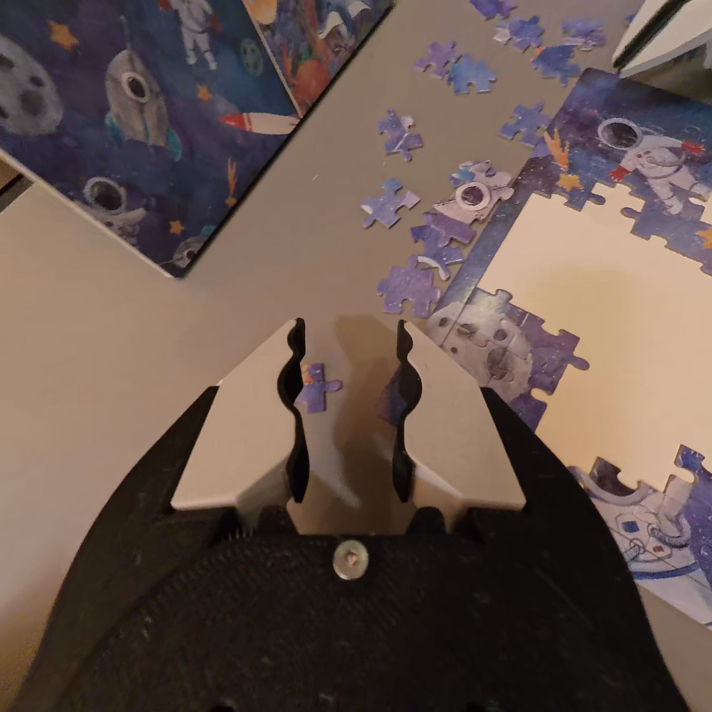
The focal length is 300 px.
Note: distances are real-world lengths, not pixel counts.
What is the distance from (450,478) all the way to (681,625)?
0.534 ft

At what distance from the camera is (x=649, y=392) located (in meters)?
0.158

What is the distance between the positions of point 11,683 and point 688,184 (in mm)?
457

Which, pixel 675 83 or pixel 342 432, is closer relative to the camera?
pixel 342 432

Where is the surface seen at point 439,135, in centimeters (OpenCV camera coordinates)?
(6.1, -15.9, 21.5)

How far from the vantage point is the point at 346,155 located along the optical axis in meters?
0.214

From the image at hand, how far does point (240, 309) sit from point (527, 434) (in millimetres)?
165

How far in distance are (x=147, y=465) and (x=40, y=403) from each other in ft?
0.563

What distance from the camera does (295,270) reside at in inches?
7.50

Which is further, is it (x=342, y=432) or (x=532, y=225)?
(x=532, y=225)

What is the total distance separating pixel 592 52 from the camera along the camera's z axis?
0.751ft

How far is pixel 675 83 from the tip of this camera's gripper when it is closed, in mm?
299

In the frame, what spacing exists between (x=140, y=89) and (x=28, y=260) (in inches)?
5.69

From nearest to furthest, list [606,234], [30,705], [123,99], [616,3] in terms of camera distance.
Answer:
[30,705] < [123,99] < [606,234] < [616,3]

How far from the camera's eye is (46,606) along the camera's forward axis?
0.145 metres

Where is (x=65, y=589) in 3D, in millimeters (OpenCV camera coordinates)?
(-49, 39, 50)

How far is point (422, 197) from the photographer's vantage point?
0.661 feet

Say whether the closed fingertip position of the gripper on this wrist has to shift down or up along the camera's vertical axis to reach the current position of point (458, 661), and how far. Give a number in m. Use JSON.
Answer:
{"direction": "down", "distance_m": 0.055}

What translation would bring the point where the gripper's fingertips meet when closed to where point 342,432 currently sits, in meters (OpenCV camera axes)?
(-0.008, 0.056, 0.009)

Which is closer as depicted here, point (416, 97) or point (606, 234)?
point (606, 234)

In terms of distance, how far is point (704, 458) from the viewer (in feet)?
0.485

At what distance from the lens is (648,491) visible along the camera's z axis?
0.145 meters

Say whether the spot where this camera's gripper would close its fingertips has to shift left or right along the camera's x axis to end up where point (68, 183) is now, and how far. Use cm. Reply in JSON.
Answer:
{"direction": "left", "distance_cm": 13.3}

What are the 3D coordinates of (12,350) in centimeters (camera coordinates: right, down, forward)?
(-21.2, -0.3, 18.4)

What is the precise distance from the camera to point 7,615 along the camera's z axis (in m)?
0.145

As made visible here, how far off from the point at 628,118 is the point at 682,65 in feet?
0.225

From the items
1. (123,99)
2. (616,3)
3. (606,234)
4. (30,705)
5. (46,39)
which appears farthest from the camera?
(616,3)
